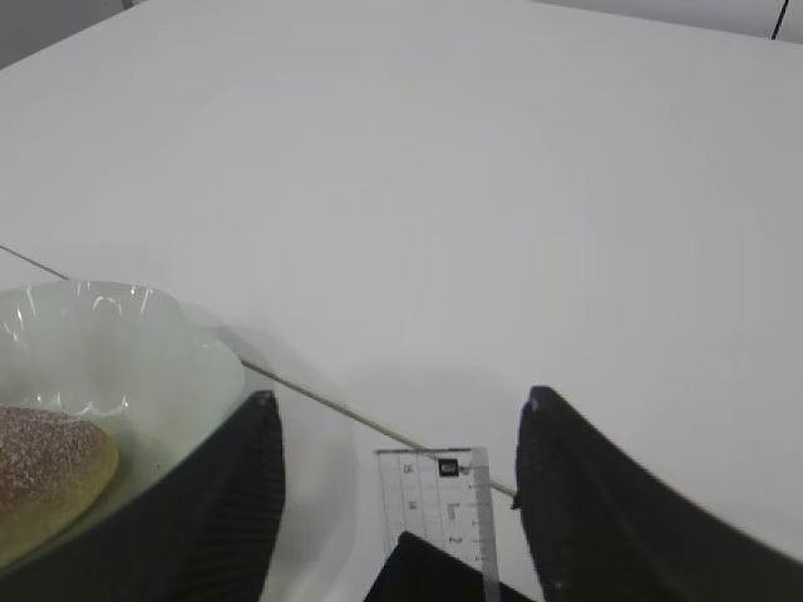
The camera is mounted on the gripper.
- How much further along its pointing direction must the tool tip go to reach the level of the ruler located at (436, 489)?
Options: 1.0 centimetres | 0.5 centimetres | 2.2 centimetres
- 2.2 centimetres
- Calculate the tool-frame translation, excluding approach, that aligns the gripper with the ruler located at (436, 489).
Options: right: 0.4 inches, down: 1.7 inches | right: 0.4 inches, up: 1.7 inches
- right: 0.4 inches, down: 1.7 inches
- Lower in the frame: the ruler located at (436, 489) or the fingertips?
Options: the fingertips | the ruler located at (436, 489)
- the ruler located at (436, 489)
